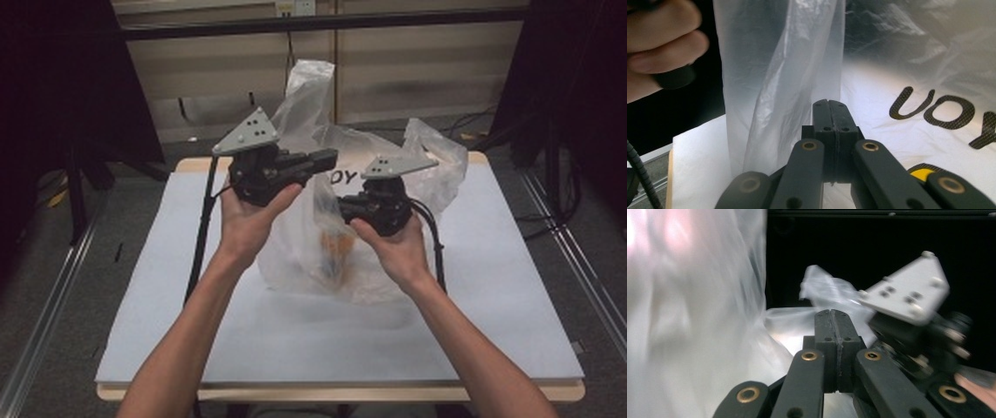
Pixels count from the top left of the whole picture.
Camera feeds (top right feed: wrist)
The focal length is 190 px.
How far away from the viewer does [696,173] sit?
13.54 inches

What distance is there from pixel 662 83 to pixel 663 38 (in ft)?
0.121

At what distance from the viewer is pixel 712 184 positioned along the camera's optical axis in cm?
32.1

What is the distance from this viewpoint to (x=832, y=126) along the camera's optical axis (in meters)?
0.085

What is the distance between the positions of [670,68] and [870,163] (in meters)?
0.116

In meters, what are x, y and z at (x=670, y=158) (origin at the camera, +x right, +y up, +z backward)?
(-0.290, -0.112, -0.386)

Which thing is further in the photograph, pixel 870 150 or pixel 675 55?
pixel 675 55

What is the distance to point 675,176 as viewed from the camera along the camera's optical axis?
1.138 ft

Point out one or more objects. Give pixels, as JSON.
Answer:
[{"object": "bag", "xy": [779, 87]}]

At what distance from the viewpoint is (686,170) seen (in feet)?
1.156

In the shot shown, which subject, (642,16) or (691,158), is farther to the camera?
(691,158)

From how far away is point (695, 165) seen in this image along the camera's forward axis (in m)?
0.359

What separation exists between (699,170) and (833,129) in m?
0.361

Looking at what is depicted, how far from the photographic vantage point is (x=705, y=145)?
39.8 centimetres

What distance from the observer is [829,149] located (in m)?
0.080

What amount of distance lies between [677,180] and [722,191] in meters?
0.102

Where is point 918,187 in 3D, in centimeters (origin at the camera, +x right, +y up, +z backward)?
(2.9, -2.3, -5.1)

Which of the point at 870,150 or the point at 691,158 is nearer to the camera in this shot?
the point at 870,150
